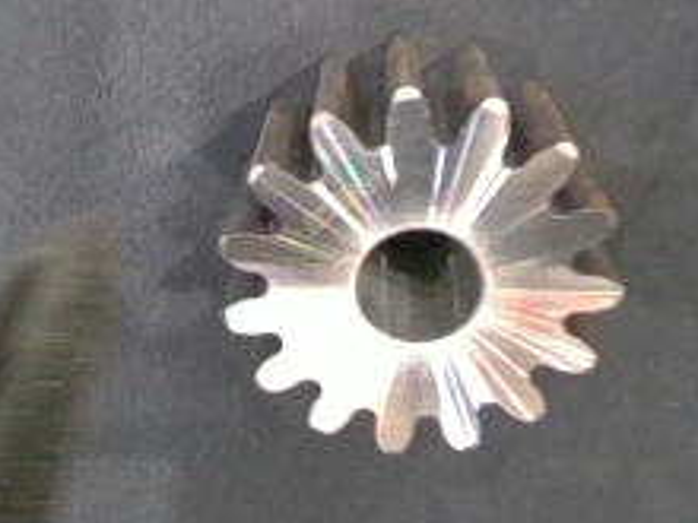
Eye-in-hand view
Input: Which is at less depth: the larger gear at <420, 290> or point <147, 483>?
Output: The larger gear at <420, 290>.
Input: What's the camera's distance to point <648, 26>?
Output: About 14.1 centimetres.
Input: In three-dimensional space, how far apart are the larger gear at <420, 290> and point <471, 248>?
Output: About 1.1 centimetres.
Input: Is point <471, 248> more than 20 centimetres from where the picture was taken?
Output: No.
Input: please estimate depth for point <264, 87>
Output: About 14.5 centimetres.
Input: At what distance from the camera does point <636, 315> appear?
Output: About 15.9 centimetres.
